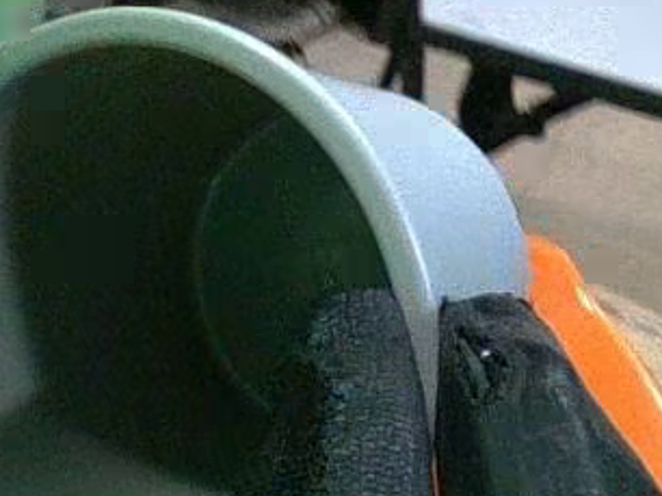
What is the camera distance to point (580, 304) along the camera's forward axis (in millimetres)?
232

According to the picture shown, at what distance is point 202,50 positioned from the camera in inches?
3.55

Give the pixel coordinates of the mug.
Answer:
[83,269]

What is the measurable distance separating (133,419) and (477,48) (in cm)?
39.6

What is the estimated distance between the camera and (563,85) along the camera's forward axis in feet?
1.700

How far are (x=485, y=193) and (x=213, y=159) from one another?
0.183 feet

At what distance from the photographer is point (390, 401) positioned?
0.238 ft

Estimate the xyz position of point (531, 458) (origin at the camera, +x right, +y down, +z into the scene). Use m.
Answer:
(0.015, 0.015, 0.064)

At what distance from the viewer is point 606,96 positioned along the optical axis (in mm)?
520

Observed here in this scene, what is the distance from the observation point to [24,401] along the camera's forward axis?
13.6 cm

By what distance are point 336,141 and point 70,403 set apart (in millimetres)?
80

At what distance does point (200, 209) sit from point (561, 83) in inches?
15.44

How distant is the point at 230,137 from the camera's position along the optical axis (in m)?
0.163

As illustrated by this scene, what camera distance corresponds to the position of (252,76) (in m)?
0.089

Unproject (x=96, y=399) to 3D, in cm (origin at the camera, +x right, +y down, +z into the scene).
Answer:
(-4.0, 2.6, 15.2)
